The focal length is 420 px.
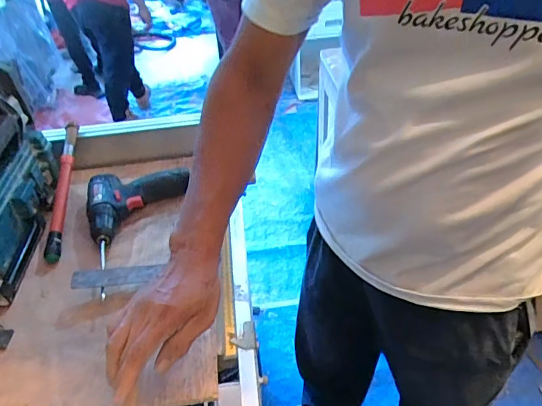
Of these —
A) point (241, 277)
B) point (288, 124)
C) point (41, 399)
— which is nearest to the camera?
point (41, 399)

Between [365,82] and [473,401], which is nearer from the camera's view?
[365,82]

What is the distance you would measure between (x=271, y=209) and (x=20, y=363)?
151.8 centimetres

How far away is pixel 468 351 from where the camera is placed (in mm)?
603

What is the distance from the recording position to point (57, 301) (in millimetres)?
630

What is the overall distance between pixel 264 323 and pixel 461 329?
103.1 cm

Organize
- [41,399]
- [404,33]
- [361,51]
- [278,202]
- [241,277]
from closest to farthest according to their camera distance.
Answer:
[404,33] → [361,51] → [41,399] → [241,277] → [278,202]

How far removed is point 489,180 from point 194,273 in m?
0.340

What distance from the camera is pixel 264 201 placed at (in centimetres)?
205.0

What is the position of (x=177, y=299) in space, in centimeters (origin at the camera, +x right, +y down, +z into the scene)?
(-9.9, 10.2, 44.3)

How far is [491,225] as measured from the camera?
493 millimetres

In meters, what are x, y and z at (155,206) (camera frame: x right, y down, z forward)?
(-0.214, 0.006, 0.770)

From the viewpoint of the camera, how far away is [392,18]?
0.404 m

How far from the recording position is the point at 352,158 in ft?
1.776

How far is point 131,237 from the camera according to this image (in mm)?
709

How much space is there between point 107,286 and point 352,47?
46.1 cm

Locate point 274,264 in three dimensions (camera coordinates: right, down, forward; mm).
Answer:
(14, 264, 1786)

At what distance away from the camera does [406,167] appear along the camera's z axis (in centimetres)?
47.4

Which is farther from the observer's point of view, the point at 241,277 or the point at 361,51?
the point at 241,277

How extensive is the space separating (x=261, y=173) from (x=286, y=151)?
27.6 centimetres

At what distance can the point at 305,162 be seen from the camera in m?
2.316

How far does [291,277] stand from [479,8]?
1.418 meters

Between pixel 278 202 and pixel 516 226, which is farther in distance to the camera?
pixel 278 202
